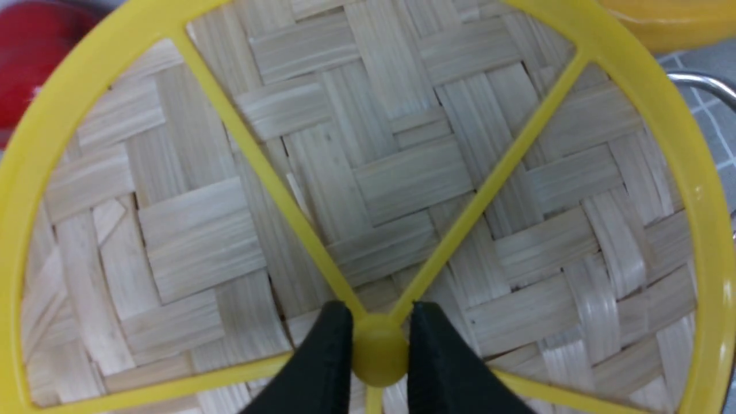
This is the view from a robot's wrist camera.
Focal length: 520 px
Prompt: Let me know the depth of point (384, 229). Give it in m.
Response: 0.142 meters

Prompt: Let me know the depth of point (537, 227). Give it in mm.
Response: 146 millimeters

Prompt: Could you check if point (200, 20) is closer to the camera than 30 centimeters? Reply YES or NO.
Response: YES

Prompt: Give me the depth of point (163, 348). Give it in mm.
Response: 140 millimeters

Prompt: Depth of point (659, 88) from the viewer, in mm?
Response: 154 millimeters

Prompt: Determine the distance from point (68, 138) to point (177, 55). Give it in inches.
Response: 1.5 inches

